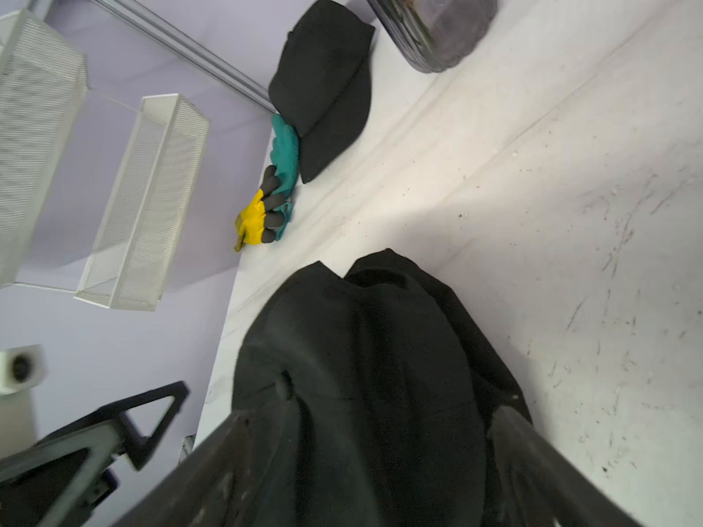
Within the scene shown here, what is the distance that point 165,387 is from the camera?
306 millimetres

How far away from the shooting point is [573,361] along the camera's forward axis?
0.535ft

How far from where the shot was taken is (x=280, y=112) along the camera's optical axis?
0.492 meters

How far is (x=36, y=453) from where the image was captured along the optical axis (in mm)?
202

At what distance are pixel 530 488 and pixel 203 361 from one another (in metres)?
0.687

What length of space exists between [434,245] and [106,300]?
47.4 cm

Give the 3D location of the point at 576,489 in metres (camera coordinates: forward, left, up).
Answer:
(0.060, -0.047, -0.044)

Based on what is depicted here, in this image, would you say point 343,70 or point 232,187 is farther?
point 232,187

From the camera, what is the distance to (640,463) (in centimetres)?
13.4

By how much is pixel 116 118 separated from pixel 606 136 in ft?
2.391

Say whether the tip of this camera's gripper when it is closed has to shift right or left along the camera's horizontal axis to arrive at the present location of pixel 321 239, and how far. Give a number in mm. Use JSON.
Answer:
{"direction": "left", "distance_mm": 47}

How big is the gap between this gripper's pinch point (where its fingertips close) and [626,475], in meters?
0.142

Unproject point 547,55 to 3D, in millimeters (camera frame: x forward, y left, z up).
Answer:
(217, -153, 151)

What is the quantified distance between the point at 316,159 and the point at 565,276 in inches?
14.93

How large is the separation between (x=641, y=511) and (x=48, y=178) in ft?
2.302

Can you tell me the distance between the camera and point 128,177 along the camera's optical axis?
1.803 ft

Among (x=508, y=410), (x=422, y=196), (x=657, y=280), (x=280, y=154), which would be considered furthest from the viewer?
(x=280, y=154)

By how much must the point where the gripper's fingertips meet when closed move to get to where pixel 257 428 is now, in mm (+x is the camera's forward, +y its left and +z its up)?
(73, 58, -37)

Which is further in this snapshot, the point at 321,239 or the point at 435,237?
the point at 321,239

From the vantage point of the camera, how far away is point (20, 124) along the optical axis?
425 millimetres

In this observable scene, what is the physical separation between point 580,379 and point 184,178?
57.4 cm

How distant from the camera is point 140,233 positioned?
18.06 inches

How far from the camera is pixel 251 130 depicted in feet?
2.335

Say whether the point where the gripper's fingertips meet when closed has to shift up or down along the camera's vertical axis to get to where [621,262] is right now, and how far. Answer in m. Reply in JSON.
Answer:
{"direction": "up", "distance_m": 0.050}

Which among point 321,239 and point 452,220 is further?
point 321,239

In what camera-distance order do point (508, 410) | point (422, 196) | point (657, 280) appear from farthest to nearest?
1. point (422, 196)
2. point (657, 280)
3. point (508, 410)

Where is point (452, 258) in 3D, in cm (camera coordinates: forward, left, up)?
(24.1, -8.5, 0.4)
